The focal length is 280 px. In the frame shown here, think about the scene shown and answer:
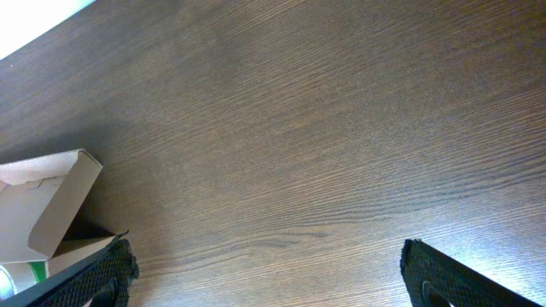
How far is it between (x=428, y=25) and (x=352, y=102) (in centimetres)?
11.6

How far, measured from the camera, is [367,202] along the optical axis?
321mm

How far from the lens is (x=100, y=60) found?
1.371 ft

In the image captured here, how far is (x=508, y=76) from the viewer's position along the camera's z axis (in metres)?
0.285

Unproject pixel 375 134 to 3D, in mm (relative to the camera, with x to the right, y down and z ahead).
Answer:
(121, -21, 318)

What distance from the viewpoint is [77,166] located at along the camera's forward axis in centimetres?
37.9

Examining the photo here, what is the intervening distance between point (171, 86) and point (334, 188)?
261 mm

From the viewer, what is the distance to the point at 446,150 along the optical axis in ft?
0.982

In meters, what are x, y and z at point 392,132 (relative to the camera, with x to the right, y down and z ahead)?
(0.139, -0.023, 0.313)

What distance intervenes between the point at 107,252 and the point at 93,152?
0.410 meters

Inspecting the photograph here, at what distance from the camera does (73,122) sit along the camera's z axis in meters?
0.432

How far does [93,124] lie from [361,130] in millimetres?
391

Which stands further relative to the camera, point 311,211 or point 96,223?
point 96,223

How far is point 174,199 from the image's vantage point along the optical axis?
0.386m

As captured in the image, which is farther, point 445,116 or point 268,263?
point 268,263

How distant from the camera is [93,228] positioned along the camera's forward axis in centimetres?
42.3

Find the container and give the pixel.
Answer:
(47,209)

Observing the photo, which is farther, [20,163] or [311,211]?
[20,163]
